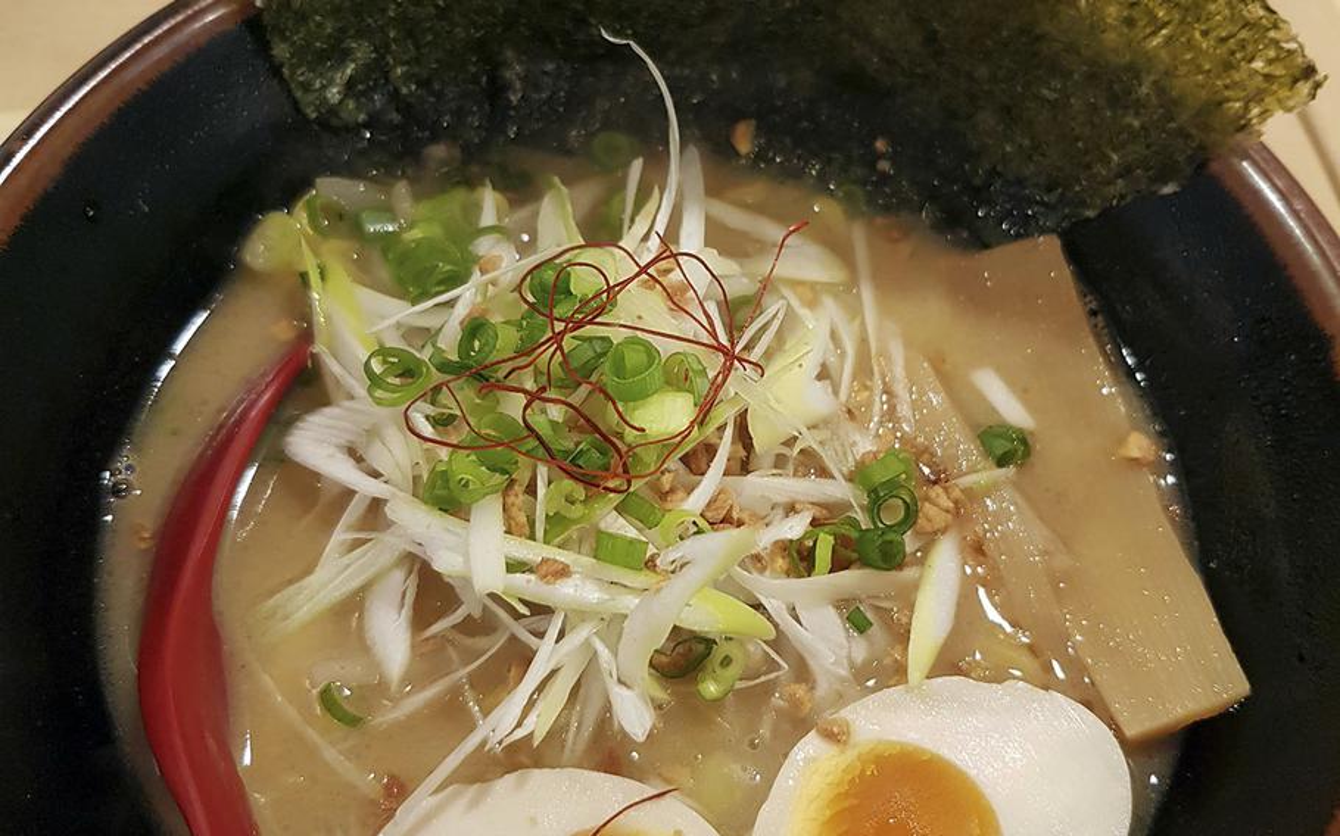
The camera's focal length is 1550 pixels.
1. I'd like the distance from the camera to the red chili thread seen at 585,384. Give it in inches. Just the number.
8.4
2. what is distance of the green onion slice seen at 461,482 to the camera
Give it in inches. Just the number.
8.1
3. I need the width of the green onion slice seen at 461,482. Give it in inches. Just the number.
0.3
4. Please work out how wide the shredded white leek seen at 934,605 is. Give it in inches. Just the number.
0.2
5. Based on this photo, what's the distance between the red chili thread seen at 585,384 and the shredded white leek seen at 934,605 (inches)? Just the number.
2.3
